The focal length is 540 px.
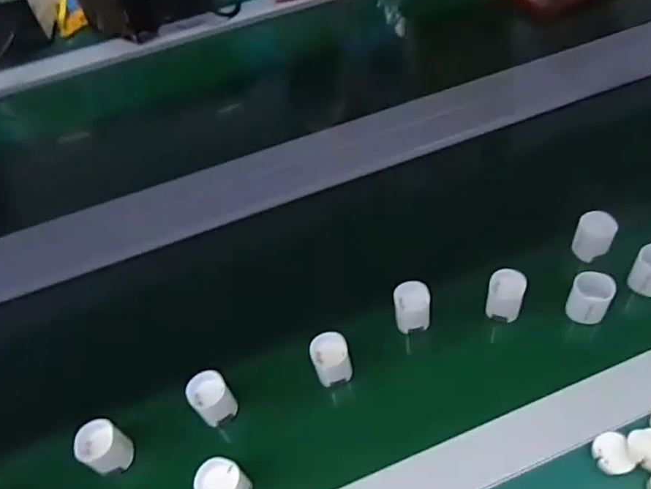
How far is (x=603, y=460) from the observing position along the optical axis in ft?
1.127

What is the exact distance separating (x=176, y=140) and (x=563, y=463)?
957 mm

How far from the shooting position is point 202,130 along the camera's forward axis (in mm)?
1147

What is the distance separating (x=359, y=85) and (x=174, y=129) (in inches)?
18.36

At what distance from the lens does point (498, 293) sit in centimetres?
43.7

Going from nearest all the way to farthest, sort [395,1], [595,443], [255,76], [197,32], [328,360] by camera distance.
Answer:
[595,443]
[328,360]
[197,32]
[395,1]
[255,76]

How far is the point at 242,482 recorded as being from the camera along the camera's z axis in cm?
37.4

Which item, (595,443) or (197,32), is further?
(197,32)

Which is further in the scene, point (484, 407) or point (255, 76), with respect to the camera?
point (255, 76)

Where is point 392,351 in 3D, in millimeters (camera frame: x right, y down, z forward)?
(62, 99, 483)

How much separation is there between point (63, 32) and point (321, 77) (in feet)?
1.866

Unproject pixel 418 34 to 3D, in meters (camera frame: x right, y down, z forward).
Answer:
(0.170, -0.376, 0.986)

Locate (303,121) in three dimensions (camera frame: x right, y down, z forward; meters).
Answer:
(-0.048, -0.288, 1.295)

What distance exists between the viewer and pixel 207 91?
112.3 centimetres

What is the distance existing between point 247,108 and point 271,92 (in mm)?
68

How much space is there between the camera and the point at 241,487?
0.372 metres

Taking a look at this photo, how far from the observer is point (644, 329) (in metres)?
0.428

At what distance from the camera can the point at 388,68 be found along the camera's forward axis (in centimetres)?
131.6

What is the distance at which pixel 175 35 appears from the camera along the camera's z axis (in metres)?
0.831

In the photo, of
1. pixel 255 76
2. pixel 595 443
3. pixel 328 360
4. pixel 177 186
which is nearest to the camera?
pixel 595 443

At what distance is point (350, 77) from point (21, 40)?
2.364 feet

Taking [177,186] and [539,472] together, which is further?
[177,186]

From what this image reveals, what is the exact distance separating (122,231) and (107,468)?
10.47 inches
